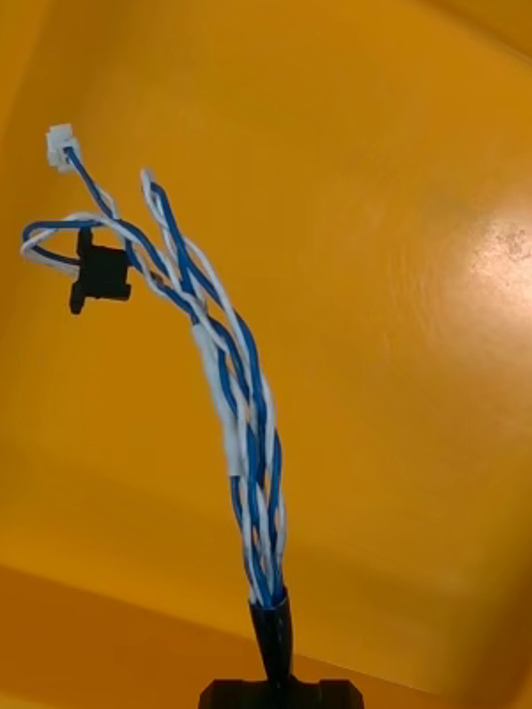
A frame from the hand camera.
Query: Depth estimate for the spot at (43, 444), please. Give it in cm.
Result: about 27 cm
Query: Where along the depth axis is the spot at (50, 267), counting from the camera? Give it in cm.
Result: about 26 cm
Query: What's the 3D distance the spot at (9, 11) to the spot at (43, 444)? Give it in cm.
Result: about 15 cm
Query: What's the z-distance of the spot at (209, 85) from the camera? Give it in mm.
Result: about 253 mm
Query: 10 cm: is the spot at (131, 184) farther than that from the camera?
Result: yes
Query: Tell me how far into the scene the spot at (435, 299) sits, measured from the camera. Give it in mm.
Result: about 281 mm
